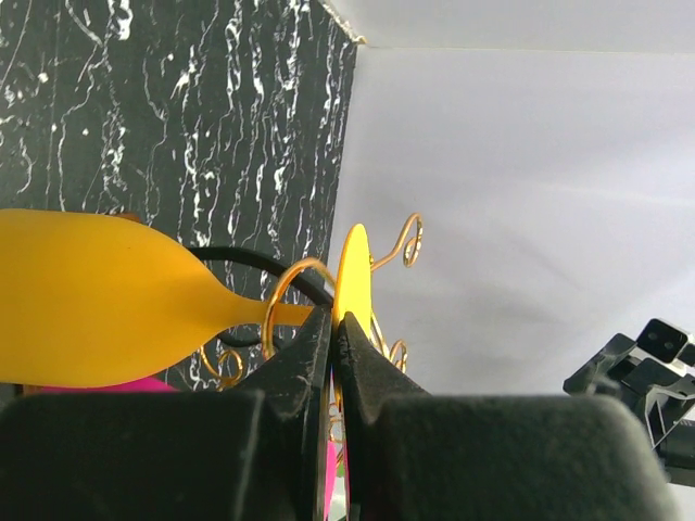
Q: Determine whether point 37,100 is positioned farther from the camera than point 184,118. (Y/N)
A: N
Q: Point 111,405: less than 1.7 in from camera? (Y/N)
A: Y
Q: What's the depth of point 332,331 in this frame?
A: around 5.0 in
